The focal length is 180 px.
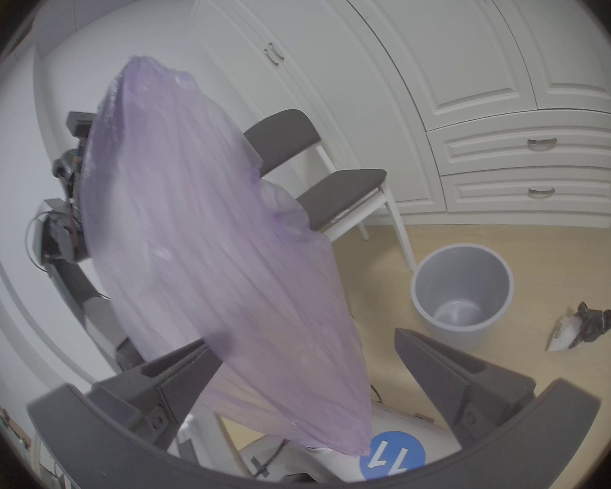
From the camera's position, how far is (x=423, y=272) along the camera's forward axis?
0.400 meters

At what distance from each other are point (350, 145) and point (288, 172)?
587 mm

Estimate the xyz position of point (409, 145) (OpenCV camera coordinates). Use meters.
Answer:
(0.396, -0.379, 0.570)

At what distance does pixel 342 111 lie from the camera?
0.630 meters

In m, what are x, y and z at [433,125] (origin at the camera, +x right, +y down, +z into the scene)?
(0.435, -0.408, 0.455)

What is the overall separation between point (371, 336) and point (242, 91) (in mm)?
1379

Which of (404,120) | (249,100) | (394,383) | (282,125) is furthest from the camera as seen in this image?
(249,100)

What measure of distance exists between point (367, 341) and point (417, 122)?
79.3 cm

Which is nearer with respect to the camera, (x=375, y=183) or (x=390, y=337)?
(x=375, y=183)

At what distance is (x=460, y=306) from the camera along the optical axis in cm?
43.3

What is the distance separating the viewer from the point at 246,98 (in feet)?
2.762

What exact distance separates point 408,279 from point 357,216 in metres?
0.371

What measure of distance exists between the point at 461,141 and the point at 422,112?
166 millimetres

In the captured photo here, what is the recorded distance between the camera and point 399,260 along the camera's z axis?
2.435 ft

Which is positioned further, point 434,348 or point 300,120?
point 300,120

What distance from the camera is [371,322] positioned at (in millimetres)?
610

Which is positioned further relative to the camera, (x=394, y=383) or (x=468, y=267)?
(x=394, y=383)

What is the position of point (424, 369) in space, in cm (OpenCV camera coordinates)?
(5.3, 5.6, 5.9)

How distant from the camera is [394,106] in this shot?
1.613ft

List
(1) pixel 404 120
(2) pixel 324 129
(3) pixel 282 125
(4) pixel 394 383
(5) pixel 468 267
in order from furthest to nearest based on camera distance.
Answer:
(2) pixel 324 129
(3) pixel 282 125
(1) pixel 404 120
(4) pixel 394 383
(5) pixel 468 267

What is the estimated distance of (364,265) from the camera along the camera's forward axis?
33.62 inches

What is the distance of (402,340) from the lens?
80 mm

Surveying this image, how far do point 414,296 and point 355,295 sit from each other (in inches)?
16.39
